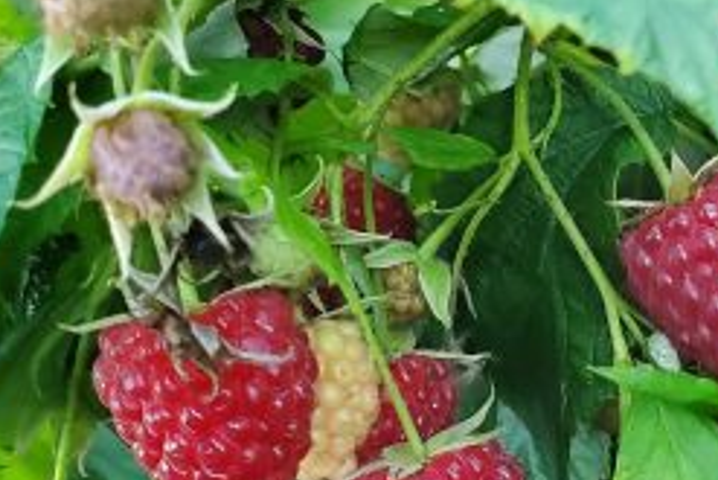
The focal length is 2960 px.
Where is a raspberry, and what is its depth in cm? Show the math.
Location: (216, 402)
Edge pixels: (100, 344), (306, 449)
Apparent size = sqrt((306 - 100)^2 + (449 - 344)^2) = 231 px
Physical size ≈ 2.1 cm
Depth = focal length * physical size / apparent size = 2960 * 2.1 / 231 = 26.9 cm
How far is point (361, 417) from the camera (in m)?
0.281
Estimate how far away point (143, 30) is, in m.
0.244
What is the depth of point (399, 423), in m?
0.288
